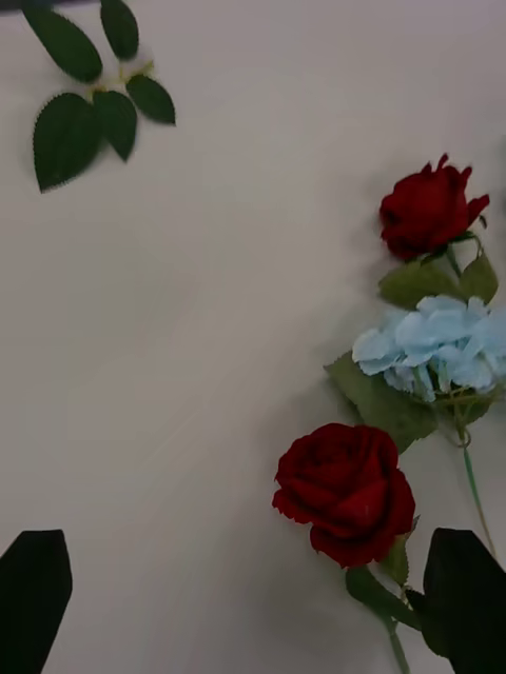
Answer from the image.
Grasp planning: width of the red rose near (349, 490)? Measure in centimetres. 8.2 centimetres.
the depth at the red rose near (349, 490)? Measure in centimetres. 24.4 centimetres.
